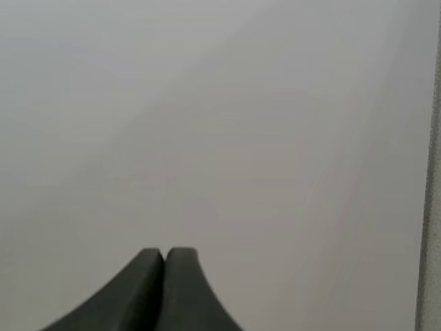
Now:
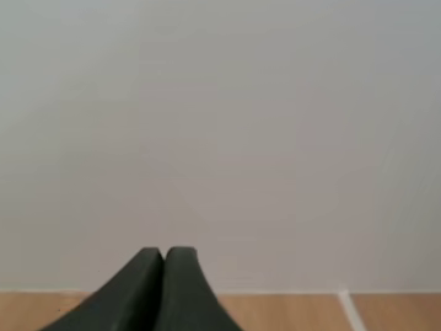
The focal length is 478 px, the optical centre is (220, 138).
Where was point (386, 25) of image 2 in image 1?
[210, 229]
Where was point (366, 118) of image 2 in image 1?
hidden
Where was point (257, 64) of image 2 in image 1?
[87, 285]
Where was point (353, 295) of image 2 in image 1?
out of view
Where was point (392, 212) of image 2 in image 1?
out of view
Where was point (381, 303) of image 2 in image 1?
out of view
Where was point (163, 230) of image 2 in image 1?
out of view
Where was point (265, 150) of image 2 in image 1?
out of view
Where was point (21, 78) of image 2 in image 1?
out of view
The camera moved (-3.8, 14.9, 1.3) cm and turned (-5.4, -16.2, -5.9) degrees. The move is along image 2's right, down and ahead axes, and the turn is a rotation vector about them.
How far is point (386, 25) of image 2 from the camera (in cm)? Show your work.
Match in image 1: (210, 229)
Lens distortion: small
Corrected for the turn = (210, 229) rotated by (5.4, 16.2, 5.9) degrees = (340, 191)
Parallax in y = 191 - 25 = 166 px
Pixels from centre = 191 - 138 = 53 px
Depth = (focal length * move down - pixels from centre * move ahead) / parallax = (478 * 14.9 - 53 * 1.3) / 166 = (7122.2 - 68.9) / 166 = 7053.3 / 166 = 42.5 cm
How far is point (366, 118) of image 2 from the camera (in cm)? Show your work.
Match in image 1: hidden, so can't triangulate
Depth by eye: about 44.9 cm
